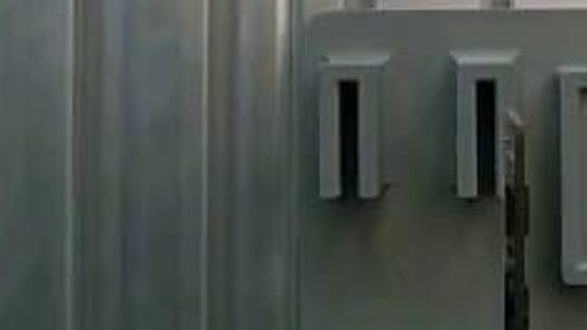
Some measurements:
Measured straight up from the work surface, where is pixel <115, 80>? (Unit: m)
0.000
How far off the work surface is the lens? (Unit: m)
0.288
